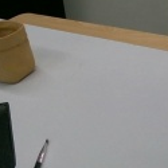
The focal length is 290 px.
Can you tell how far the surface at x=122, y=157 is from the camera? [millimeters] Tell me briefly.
Roughly 302 mm from the viewpoint.

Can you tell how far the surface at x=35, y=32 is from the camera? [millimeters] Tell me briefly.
Roughly 631 mm from the viewpoint.

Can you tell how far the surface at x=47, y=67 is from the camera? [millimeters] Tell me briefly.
Roughly 495 mm from the viewpoint.

